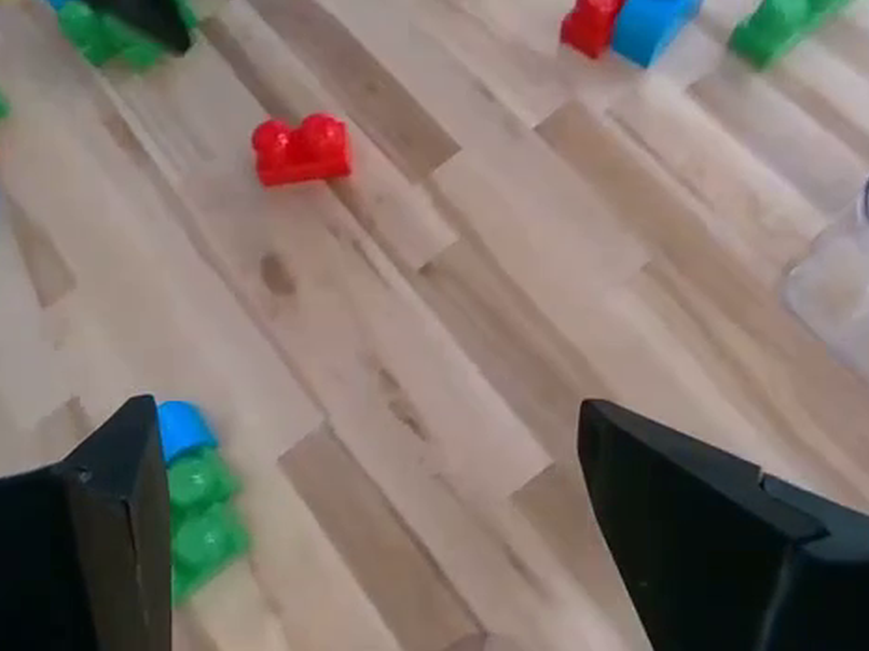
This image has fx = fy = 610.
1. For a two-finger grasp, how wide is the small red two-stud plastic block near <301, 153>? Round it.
3 cm
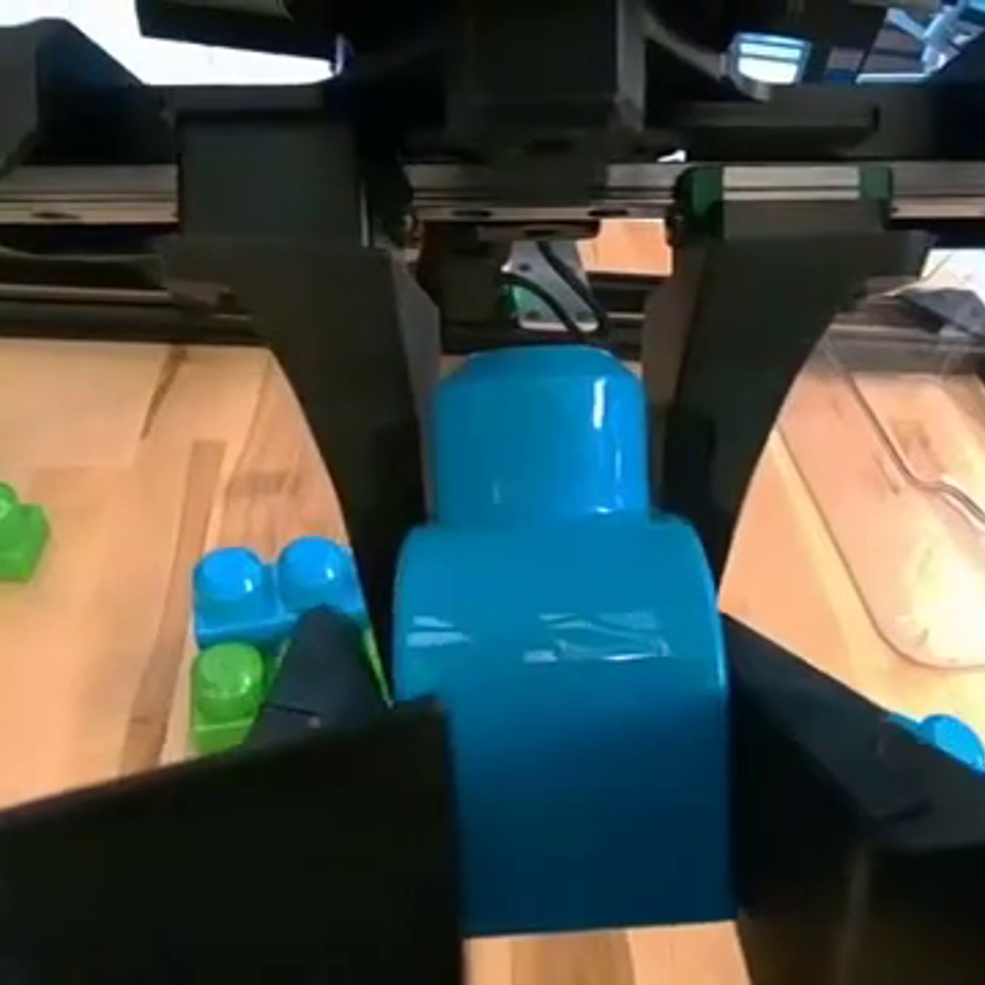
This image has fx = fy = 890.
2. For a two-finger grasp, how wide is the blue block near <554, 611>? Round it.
3 cm
